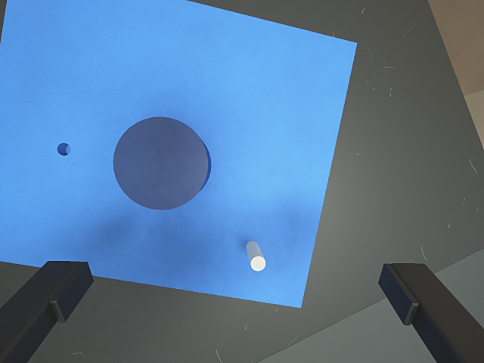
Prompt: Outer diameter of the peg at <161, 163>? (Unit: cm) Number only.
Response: 4.5

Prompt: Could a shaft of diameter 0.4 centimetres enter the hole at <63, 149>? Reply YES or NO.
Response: YES.

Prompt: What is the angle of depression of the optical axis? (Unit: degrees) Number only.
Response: 85

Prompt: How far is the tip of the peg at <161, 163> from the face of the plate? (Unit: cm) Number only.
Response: 3.5

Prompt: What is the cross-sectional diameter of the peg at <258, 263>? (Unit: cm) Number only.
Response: 0.8

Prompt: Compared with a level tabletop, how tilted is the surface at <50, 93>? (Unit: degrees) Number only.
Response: 0

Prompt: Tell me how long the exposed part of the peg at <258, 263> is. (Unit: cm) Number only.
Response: 2.8

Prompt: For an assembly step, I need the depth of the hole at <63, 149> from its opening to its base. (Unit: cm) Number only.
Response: 0.8

